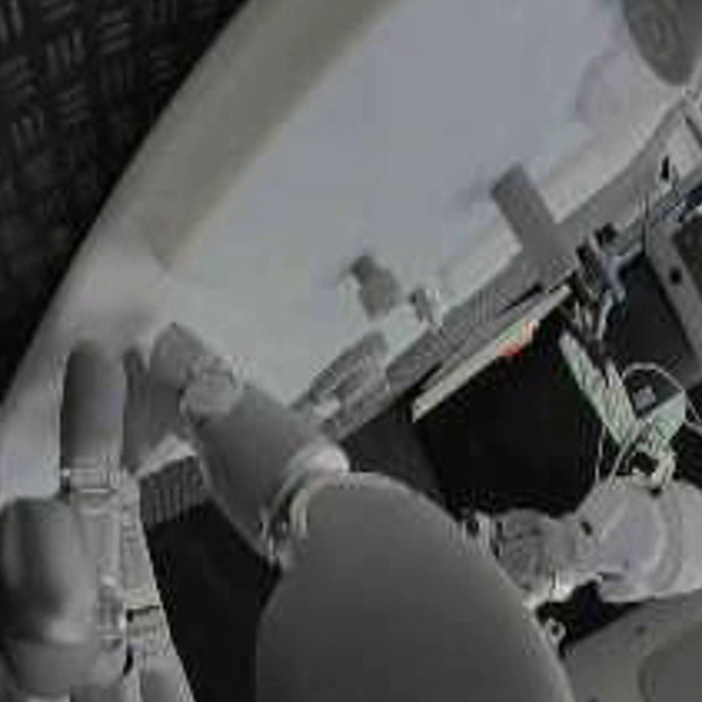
### Camera distance of pixel (291, 370)? [centimeters] Reply in plain English.
The distance from the camera to pixel (291, 370) is 24.0 cm.

### checking depth order, pixel (94, 121) or pixel (311, 194) nearer the camera? Reply in plain English.
Of pixel (311, 194) and pixel (94, 121), the one nearer the lens is pixel (94, 121).

### So how far is pixel (374, 154) from pixel (547, 267)? [centimeters] Reply in plain English.
Measured point to point, pixel (374, 154) and pixel (547, 267) are 9.0 cm apart.

### How far is pixel (291, 370) away from pixel (8, 251)? [centimeters] Reply in plain English.
The distance separating pixel (291, 370) and pixel (8, 251) is roughly 17.5 cm.

### Find the distance between pixel (547, 267) and the camera. [centimeters] Reply in plain English.
The range from the camera to pixel (547, 267) is 16.4 cm.

